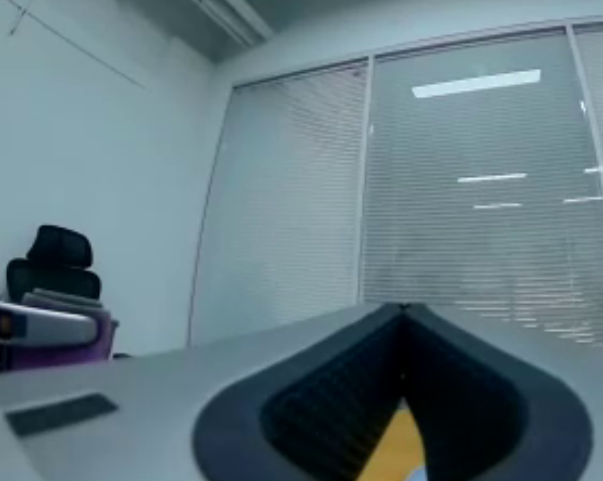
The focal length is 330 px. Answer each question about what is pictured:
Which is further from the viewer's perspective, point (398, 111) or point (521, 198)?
point (398, 111)

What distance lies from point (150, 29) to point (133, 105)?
0.582m

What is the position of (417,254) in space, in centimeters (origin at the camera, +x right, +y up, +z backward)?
(49.9, -7.7, -140.3)

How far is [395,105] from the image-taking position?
1531 millimetres

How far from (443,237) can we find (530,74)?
0.897 metres

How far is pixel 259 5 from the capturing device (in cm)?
232.1

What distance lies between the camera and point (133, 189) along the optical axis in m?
2.040

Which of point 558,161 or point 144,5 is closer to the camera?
point 558,161

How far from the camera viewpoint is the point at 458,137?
132.3 cm

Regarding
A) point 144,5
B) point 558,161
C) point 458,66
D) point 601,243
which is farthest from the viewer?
point 144,5

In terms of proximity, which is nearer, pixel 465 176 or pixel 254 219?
pixel 465 176

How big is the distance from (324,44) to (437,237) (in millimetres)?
1416

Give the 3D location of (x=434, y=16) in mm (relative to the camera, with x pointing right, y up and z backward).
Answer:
(689, 1244, -1424)

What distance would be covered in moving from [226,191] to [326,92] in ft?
2.894

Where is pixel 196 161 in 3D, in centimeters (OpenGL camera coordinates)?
(-75.8, 52.7, -234.6)

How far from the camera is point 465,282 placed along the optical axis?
1.272m

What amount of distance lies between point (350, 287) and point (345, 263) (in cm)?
11.4

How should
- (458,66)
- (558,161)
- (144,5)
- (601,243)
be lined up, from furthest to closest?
1. (144,5)
2. (458,66)
3. (558,161)
4. (601,243)

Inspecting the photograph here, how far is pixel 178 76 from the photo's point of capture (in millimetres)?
2231

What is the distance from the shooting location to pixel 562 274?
3.403 feet

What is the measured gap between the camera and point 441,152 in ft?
4.493

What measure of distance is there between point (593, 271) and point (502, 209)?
0.459 metres

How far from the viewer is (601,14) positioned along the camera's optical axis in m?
0.876
